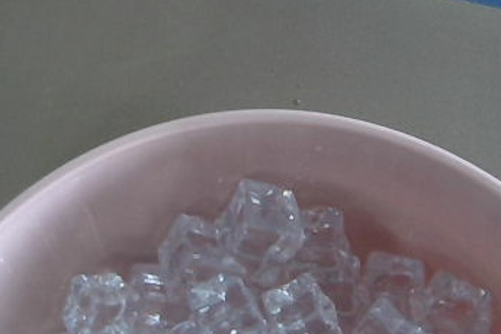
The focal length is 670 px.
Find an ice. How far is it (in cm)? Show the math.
Location: (301, 311)
Edge pixels: (276, 330), (333, 303)
Apparent size = √((333 - 276)² + (330 - 303)²) = 63 px
True size ≈ 2.0 cm
Distance from the camera = focal length · true size / apparent size = 670 · 2.0 / 63 = 21.3 cm
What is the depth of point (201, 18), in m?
0.289
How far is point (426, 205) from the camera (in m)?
0.194
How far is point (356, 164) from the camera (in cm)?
19.4
